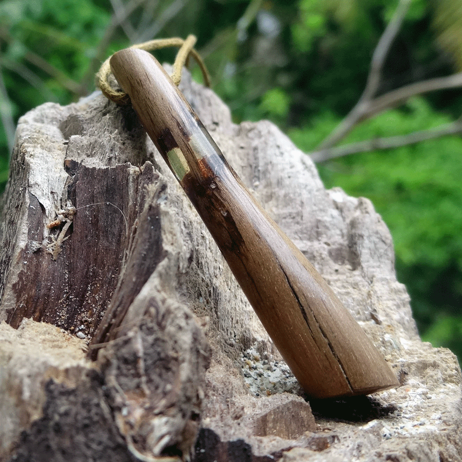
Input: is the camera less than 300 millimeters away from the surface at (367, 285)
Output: yes
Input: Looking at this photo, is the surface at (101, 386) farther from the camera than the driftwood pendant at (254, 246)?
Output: no
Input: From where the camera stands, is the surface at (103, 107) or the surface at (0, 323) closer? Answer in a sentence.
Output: Pretty sure it's the surface at (0, 323).
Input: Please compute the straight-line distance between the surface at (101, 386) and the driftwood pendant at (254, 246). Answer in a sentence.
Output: My estimate is 32 millimeters.
